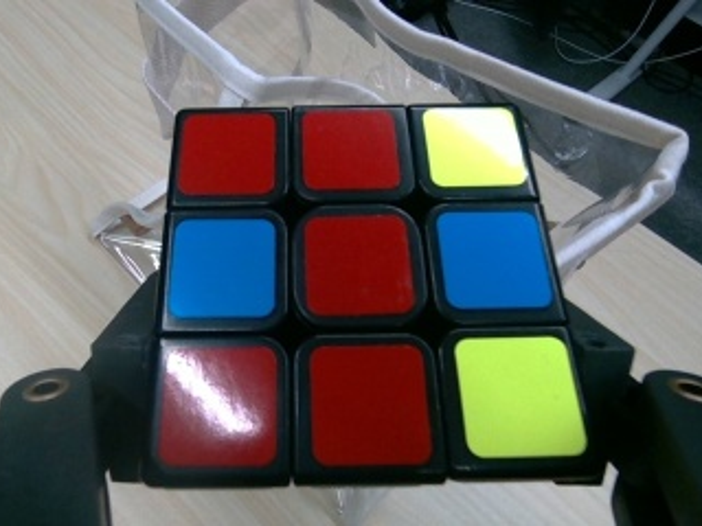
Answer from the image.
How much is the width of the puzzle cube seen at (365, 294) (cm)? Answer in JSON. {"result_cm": 5.0}
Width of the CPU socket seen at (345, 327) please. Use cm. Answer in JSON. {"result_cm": null}
